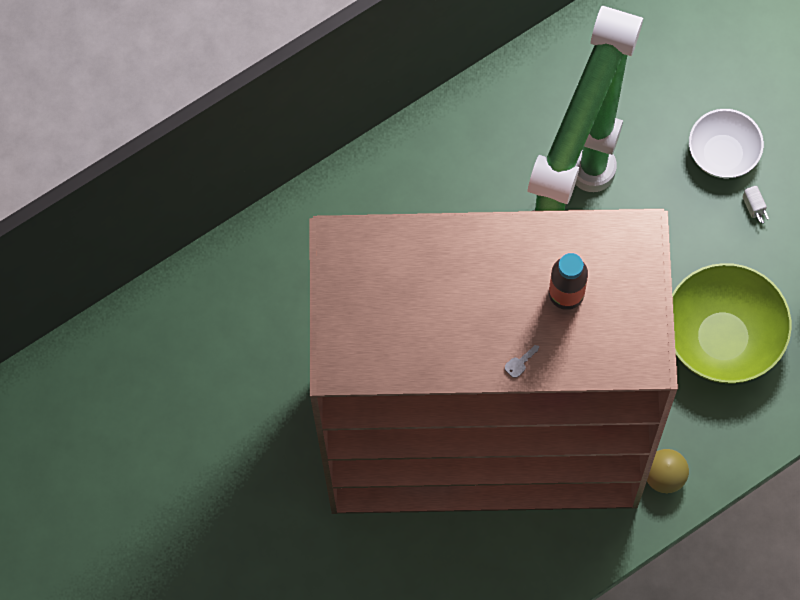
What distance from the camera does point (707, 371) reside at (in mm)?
3536

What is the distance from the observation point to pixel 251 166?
3530 mm

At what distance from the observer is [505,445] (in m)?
3.200

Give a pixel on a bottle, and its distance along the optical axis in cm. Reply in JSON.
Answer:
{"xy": [568, 281], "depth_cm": 286.0}

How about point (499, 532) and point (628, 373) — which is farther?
point (499, 532)

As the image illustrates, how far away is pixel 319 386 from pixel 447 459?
48.8cm

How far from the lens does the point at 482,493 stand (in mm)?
3493

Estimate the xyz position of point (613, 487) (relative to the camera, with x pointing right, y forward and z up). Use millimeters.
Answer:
(323, 3492, -283)

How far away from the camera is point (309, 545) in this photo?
3479 millimetres

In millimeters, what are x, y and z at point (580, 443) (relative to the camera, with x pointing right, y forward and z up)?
(250, 3199, -199)

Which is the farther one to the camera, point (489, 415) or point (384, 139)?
point (384, 139)

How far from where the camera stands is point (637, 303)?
294.2cm

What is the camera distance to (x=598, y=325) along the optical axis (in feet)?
9.623

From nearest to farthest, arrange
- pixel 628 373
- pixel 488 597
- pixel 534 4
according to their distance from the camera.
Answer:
pixel 628 373, pixel 488 597, pixel 534 4

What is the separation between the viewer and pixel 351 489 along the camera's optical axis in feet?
11.476

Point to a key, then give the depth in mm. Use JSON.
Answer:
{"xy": [519, 363], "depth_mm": 2915}

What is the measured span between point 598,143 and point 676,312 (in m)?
0.290

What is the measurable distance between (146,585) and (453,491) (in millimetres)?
482

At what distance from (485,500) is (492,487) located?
23 mm
